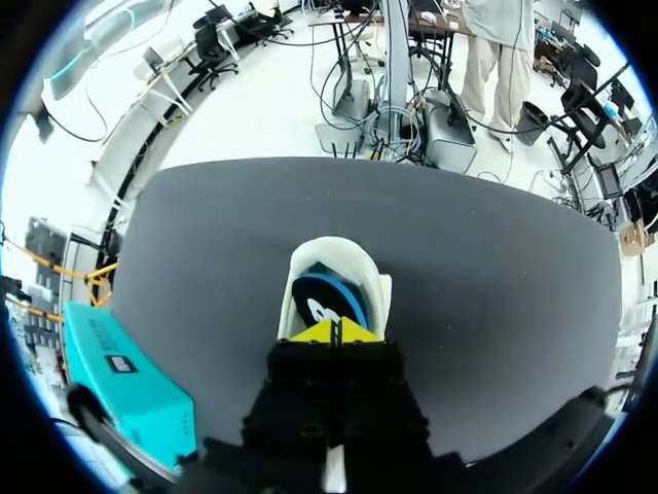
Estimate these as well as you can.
closest to cam between the blue insole at <327, 300> and the surface at <186, 288>?
blue insole at <327, 300>
Depth comparison between the surface at <230, 277> and the surface at <453, 83>: which is farther?
surface at <453, 83>
Tell me how far into the scene the surface at <355, 351> sits, measured from the camera. Answer in cm. Number only.
7.9
